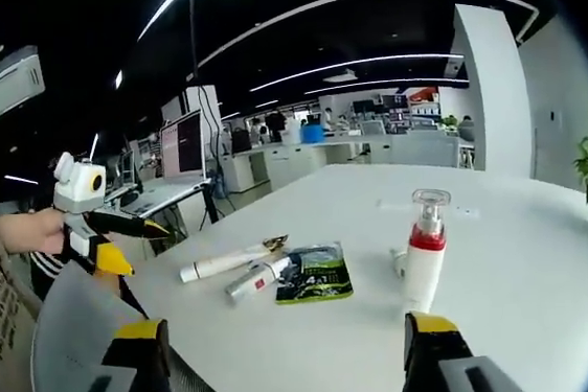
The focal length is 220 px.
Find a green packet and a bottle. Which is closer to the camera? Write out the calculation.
Green packet: at (316, 275), depth ≈ 35.0 cm
Bottle: at (426, 251), depth ≈ 17.2 cm
Compare the depths: 17.2 < 35.0
Closer to the camera: bottle
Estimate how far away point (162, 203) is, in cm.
54.2
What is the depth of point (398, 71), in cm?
400.9
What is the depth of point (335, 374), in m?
0.188
